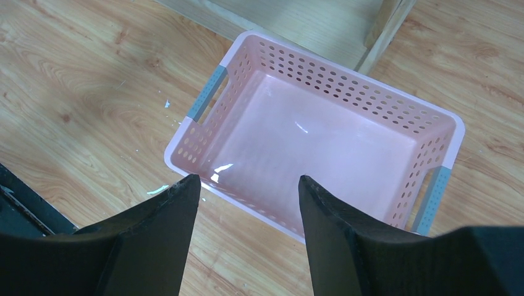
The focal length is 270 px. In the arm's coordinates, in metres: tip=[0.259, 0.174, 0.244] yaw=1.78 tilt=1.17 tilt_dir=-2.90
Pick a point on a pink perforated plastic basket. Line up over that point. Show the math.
Pink perforated plastic basket: pixel (346, 92)
Spot straight below the gripper: (268, 209)
Gap right in the image ~ 0.110 m
Gap up in the image ~ 0.152 m
Image right, in the arm's axes = (cos(yaw), sin(yaw)) = (cos(1.78), sin(1.78)) = (-0.208, 0.978)
Image up, in the arm's axes = (-sin(yaw), cos(yaw)) = (-0.978, -0.208)
Move = gap right * image right + gap up * image up = 0.110 * (-0.208, 0.978) + 0.152 * (-0.978, -0.208) = (-0.172, 0.076) m
Target = tip + move = (0.259, 0.174) + (-0.172, 0.076) = (0.087, 0.250) m
Distance to move = sqrt((-0.172)**2 + 0.076**2) = 0.188 m
Lined up before the move (within 0.02 m)? 0.188 >= 0.02, so no
